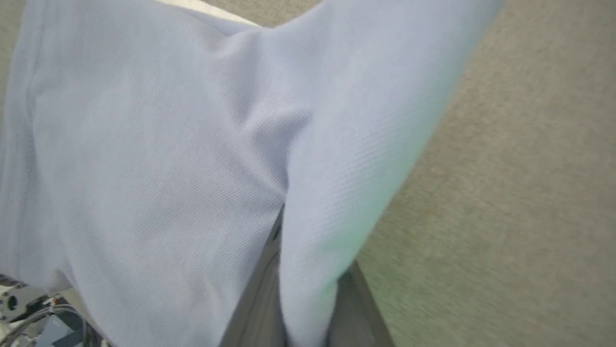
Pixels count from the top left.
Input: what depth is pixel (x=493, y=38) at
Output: 12.8 centimeters from the camera.
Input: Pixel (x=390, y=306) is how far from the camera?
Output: I'd estimate 11.6 centimeters.
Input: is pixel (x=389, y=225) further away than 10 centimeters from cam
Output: yes
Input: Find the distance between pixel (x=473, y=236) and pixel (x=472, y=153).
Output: ~4.2 centimeters
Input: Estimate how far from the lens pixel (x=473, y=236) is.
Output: It's 11.3 centimeters away.
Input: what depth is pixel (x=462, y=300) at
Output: It's about 11.1 centimeters away.
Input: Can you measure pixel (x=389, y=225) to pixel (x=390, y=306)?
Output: About 4.0 centimeters.
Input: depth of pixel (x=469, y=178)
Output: That's 11.7 centimeters.
